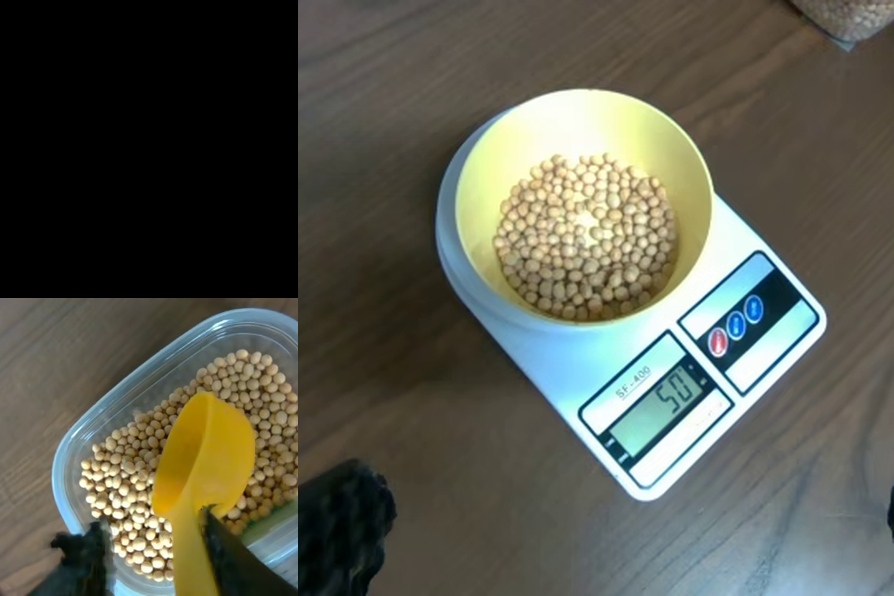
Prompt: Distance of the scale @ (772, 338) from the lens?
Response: about 307 millimeters

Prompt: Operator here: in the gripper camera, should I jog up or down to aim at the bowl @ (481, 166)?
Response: up

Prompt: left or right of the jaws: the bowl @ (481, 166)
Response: left

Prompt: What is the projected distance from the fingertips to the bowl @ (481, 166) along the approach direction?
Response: about 188 millimeters

